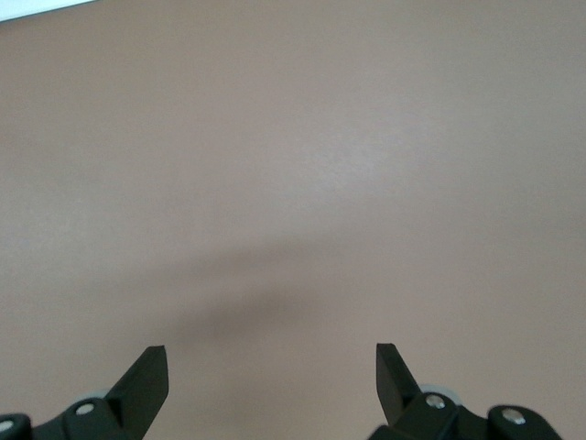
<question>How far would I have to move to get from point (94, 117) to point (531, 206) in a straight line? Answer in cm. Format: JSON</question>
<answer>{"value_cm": 66.5}</answer>
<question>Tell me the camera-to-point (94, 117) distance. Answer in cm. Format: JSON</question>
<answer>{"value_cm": 53.6}</answer>
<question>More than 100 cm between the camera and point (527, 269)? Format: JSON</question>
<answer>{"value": false}</answer>
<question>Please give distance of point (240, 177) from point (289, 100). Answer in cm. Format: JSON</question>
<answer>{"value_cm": 13.5}</answer>
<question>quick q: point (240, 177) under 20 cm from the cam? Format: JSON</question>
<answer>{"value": false}</answer>
